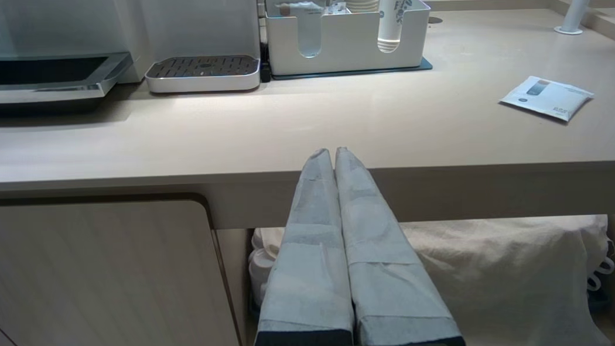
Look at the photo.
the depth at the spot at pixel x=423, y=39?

68.2 cm

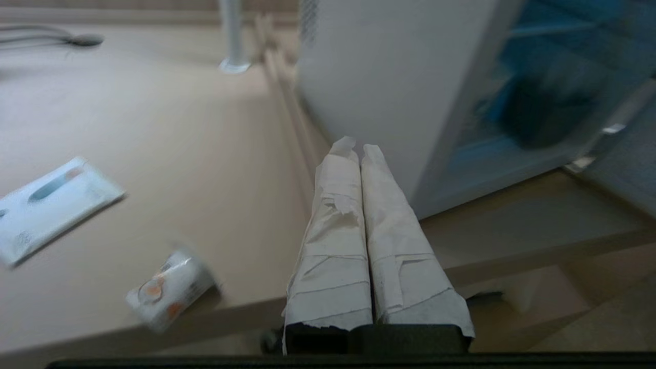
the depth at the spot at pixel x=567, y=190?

52.1 cm

